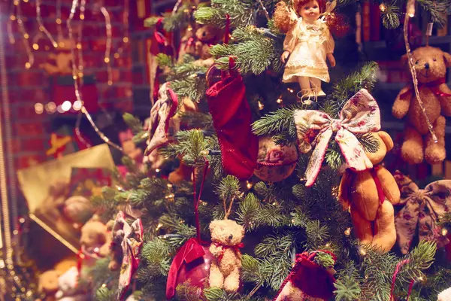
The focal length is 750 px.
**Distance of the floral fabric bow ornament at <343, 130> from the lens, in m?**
That's 1.288 metres.

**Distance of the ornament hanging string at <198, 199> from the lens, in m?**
That's 1.421 metres.

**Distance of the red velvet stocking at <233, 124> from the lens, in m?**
That's 1.384 metres.

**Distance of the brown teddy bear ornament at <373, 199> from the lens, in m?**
That's 1.323 metres.

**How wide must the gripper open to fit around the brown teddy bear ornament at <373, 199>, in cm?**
10.8 centimetres, roughly.

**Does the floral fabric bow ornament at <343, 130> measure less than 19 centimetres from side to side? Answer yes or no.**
yes

